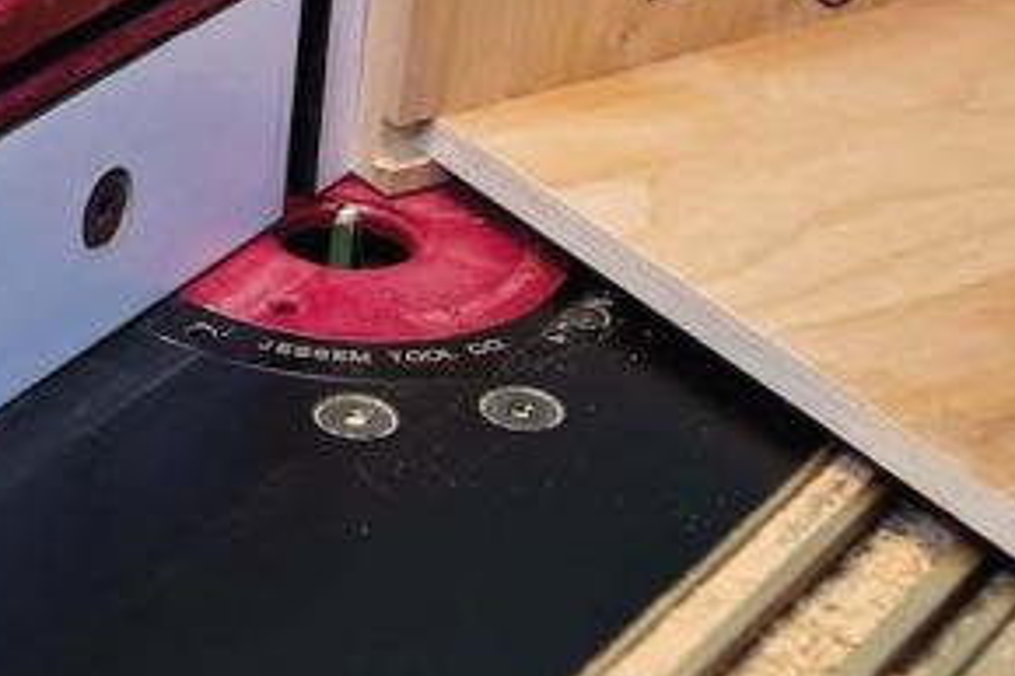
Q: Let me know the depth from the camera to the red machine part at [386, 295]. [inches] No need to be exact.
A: Somewhere near 39 in.
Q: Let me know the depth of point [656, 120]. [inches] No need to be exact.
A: Somewhere near 40 in.
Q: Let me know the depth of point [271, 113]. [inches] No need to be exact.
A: Somewhere near 39 in.
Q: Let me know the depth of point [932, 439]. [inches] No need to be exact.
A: Somewhere near 35 in.
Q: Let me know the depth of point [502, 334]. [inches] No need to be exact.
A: Somewhere near 38 in.
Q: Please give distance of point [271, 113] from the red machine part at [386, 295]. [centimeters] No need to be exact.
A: About 6 cm, straight-line.
